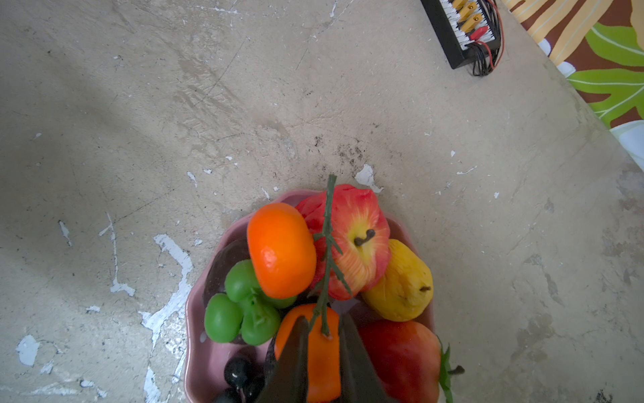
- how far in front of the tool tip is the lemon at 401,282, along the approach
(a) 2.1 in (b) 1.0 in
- a
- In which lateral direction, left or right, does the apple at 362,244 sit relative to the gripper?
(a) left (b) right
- b
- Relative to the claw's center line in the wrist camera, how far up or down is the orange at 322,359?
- down by 0.8 in
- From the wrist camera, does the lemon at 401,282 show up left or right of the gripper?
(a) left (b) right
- b
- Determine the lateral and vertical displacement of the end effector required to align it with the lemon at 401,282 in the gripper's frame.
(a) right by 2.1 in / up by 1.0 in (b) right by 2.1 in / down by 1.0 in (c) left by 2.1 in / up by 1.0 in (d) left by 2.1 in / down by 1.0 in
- b
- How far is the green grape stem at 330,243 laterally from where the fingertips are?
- right by 0.2 in
